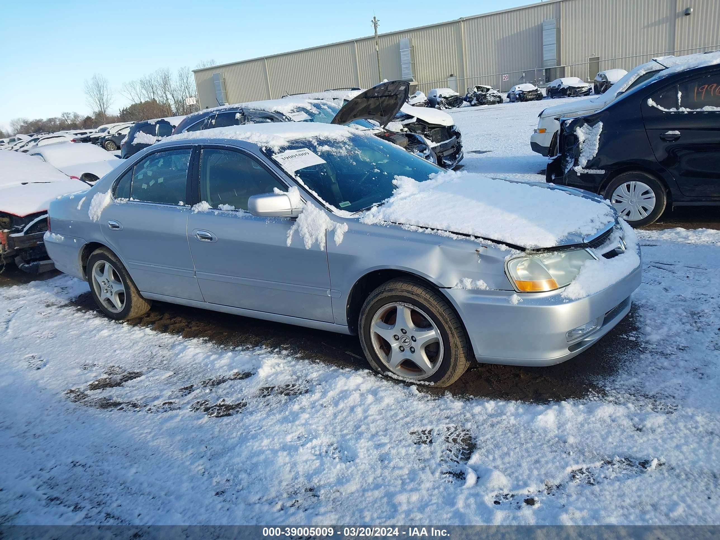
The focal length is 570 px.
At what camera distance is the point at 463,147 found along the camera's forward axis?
13562 mm

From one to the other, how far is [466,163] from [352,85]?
42.1 m

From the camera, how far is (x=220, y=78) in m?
58.3

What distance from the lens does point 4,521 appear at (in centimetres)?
265

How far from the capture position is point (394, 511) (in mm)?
2463

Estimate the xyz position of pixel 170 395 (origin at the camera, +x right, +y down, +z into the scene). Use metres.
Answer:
(-1.23, 0.82, 3.70)

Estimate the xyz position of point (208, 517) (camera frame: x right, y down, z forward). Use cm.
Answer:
(-68, 111, 255)

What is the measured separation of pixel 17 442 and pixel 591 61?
4437 cm

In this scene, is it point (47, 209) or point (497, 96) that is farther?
point (497, 96)

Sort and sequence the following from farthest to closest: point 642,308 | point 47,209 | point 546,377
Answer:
1. point 47,209
2. point 642,308
3. point 546,377

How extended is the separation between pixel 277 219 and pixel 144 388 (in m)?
1.46

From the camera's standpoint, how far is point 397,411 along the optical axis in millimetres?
3234

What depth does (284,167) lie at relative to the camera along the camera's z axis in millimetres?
3926

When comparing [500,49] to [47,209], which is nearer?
[47,209]

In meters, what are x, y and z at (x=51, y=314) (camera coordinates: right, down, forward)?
(-3.06, 0.44, 5.61)

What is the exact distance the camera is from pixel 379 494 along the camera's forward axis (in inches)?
102

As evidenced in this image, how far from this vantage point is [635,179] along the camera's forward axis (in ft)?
20.1

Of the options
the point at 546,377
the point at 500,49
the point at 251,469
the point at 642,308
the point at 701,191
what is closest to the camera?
the point at 251,469

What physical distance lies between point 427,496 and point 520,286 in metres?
1.21

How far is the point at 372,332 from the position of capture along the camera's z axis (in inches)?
140

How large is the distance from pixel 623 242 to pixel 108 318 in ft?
14.5

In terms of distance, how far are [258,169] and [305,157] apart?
34 cm

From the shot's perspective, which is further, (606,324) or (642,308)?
(642,308)
